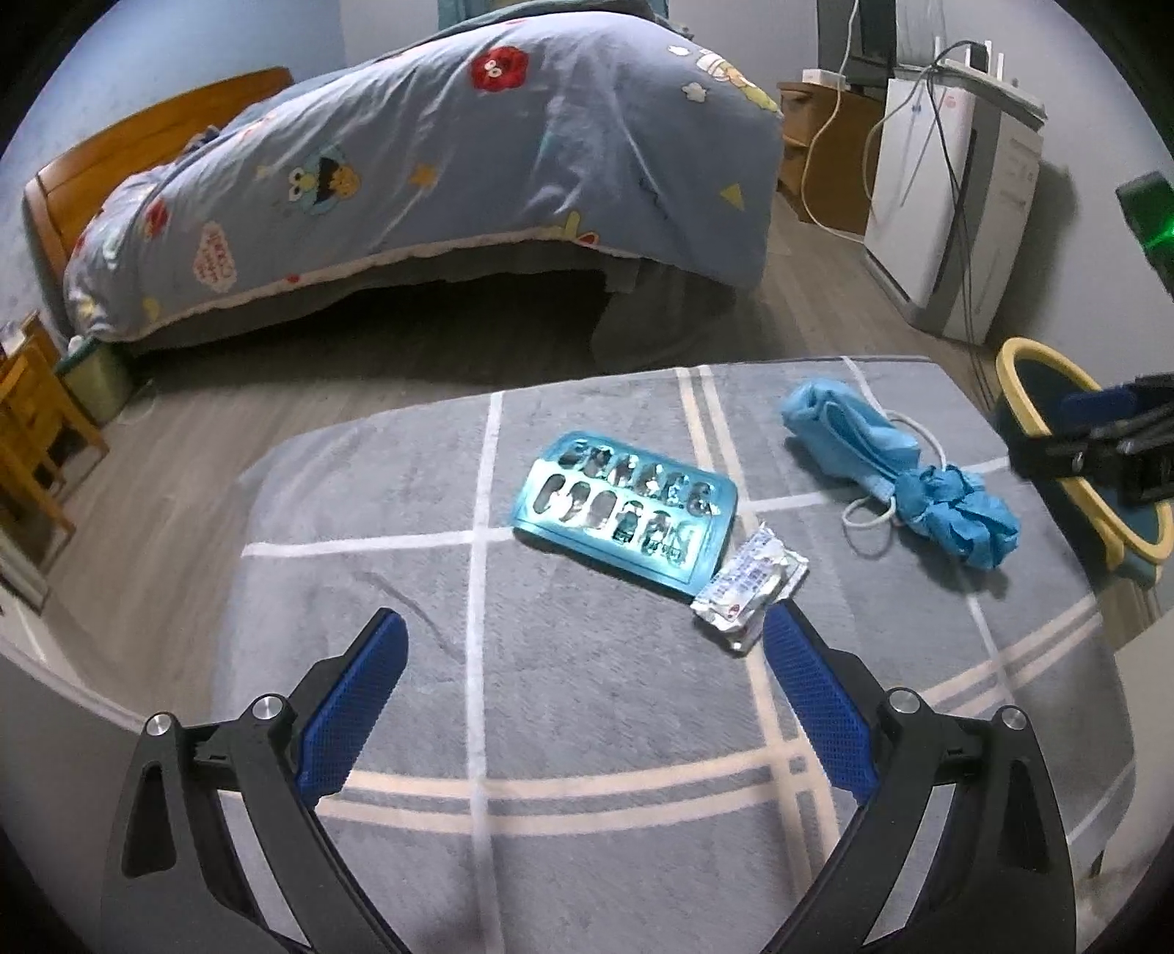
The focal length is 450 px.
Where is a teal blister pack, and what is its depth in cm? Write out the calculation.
Pixel: (629, 508)
Edge pixels: (531, 471), (725, 542)
Size in the image = sqrt((725 - 531)**2 + (542 - 471)**2) = 207 px
Real size ~ 9.9 cm
Distance from the camera = focal length * real size / size in the image = 450 * 9.9 / 207 = 21.5 cm
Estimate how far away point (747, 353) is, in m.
0.681
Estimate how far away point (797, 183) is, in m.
1.145
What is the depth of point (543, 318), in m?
0.765
